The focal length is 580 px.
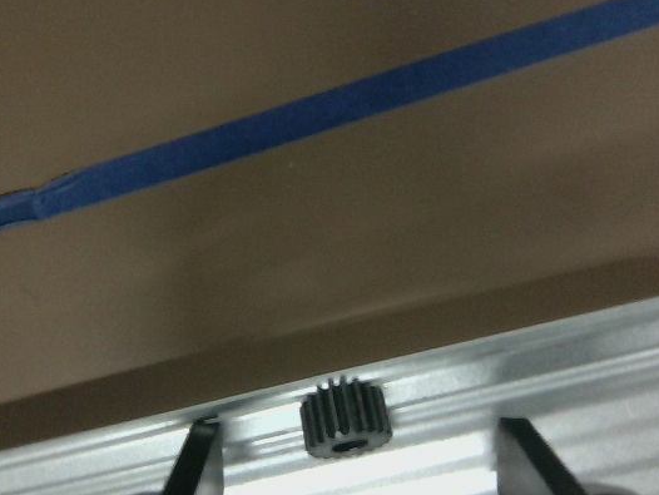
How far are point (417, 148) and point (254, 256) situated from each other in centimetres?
5.3

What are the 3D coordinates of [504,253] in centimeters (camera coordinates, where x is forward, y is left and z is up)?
(15.6, -4.6, -0.2)

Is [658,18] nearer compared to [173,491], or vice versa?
[173,491]

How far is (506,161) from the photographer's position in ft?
0.509

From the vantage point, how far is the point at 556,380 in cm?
15.1

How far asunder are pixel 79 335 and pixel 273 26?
0.101 metres

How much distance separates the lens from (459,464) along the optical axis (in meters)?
0.153

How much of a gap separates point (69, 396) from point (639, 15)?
18.5 cm

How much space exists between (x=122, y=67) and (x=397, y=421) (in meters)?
0.121

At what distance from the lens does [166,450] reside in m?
0.154

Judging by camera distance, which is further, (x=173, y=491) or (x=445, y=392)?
(x=445, y=392)

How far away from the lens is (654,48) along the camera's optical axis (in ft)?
0.498

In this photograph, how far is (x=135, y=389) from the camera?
0.163 metres

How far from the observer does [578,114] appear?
0.504ft

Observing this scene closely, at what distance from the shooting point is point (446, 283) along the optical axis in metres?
0.157

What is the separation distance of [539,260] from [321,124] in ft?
0.224

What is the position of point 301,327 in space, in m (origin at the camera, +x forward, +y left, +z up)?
(0.160, 0.008, -0.022)

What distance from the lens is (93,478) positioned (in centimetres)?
15.6

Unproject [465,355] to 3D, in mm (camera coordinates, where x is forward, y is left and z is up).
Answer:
(149, -34, -27)

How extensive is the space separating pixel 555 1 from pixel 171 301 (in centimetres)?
13.0

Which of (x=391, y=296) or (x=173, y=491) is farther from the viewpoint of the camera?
(x=391, y=296)
